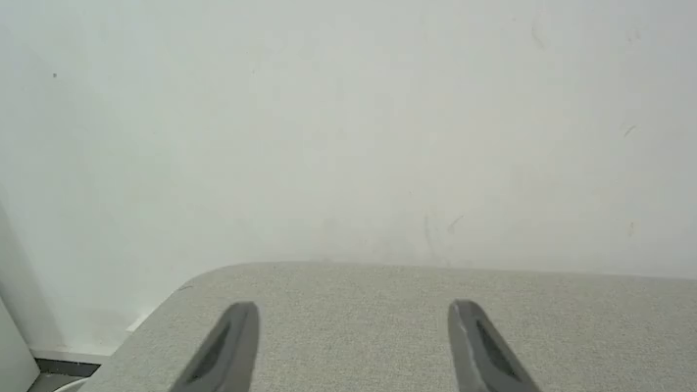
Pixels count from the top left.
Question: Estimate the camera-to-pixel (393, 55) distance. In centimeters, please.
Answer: 58.6 cm

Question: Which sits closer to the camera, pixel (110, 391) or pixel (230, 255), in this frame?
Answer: pixel (110, 391)

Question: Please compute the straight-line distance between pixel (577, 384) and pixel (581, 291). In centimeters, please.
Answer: 12.3 cm

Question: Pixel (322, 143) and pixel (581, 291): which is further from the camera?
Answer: pixel (322, 143)

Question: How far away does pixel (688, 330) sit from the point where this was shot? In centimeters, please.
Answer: 35.9 cm

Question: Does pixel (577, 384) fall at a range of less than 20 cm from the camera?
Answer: no

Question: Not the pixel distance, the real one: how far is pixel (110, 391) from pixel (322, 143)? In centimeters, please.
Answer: 38.3 cm

